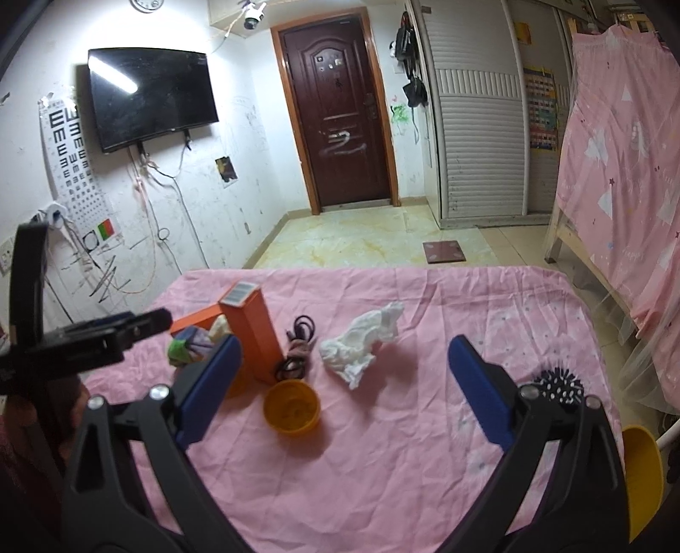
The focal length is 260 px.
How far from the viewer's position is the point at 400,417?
0.532ft

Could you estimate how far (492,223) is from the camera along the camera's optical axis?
1.871 metres

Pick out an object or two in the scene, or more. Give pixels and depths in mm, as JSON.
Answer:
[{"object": "orange box", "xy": [251, 336], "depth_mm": 169}, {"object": "pink sheet", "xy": [383, 468], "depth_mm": 131}, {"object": "yellow cup", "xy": [291, 407], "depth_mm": 180}]

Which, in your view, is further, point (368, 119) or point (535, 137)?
point (368, 119)

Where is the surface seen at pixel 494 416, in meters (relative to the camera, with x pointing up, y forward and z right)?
(-0.048, 0.065, 0.049)

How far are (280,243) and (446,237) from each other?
1408mm

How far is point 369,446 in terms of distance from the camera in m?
0.148

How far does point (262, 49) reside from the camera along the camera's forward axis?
1783 mm

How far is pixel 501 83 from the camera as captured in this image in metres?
1.268

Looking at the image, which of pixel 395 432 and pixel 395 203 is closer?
pixel 395 432

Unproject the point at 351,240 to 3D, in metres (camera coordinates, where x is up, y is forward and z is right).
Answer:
(0.222, 2.093, 0.053)

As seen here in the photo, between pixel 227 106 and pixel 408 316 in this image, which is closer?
pixel 408 316

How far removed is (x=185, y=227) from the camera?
1.287m

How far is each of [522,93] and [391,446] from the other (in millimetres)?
2203

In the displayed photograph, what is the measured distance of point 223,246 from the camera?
1.654 meters

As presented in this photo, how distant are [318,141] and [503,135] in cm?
170.2

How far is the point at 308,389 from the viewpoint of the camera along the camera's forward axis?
0.174m

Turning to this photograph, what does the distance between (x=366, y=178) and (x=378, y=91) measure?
905 mm
